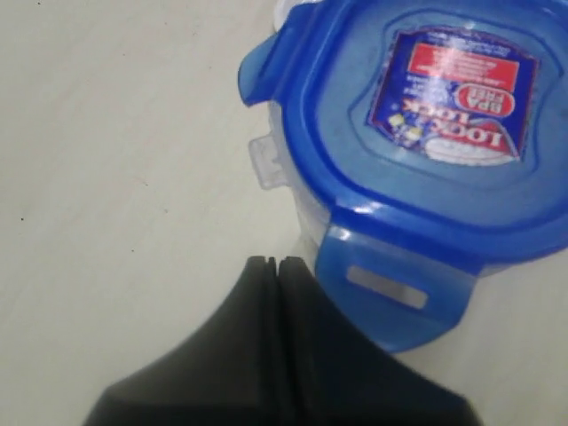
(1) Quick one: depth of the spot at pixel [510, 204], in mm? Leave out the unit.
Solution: 96
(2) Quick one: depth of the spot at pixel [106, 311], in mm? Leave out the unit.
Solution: 269
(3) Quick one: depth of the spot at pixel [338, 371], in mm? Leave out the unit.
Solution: 64
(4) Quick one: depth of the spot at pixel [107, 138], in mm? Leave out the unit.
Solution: 310
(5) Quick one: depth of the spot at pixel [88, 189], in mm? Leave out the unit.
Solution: 298
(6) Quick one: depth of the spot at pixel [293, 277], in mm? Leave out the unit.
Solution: 106
